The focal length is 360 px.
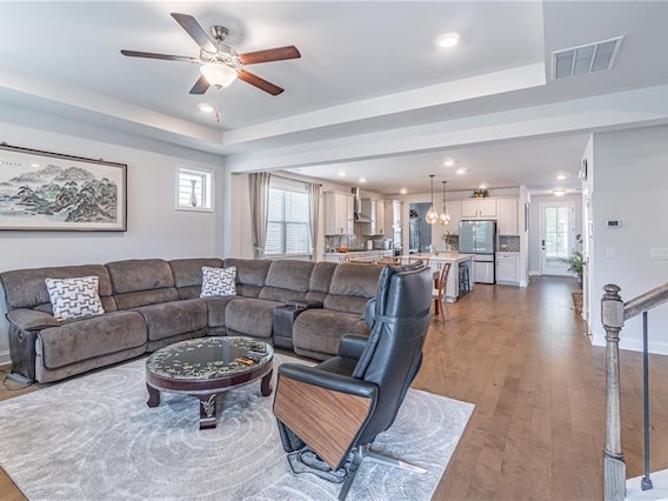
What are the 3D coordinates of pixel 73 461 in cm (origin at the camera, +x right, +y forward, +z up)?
(-152, 211, -123)

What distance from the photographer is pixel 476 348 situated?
427 centimetres

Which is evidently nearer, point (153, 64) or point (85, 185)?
point (153, 64)

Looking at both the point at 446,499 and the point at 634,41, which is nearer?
the point at 446,499

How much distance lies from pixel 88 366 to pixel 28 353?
1.55ft

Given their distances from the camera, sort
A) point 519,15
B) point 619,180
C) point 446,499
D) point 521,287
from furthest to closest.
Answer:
point 521,287, point 619,180, point 519,15, point 446,499

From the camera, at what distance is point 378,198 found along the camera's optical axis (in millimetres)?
10646

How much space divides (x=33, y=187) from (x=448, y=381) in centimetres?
471

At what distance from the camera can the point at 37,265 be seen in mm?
3983

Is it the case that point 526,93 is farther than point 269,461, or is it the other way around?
point 526,93

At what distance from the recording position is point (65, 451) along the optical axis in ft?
7.25

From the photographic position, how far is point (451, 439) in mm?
2379

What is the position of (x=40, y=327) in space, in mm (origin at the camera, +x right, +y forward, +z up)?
(-2528, 3111, -664)

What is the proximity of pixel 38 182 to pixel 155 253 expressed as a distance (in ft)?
5.24

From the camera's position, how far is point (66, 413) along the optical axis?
2.66 metres

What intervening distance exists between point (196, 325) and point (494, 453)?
339cm

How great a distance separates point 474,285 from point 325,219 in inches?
167

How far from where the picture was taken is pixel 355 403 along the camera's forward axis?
1.67 meters

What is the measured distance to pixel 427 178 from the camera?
825 centimetres

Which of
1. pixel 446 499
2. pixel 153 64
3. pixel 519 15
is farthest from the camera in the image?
pixel 153 64

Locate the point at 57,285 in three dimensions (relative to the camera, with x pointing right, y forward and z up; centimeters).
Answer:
(-279, 364, -35)

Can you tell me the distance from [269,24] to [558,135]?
3.04 m

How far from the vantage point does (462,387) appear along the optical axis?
10.5ft
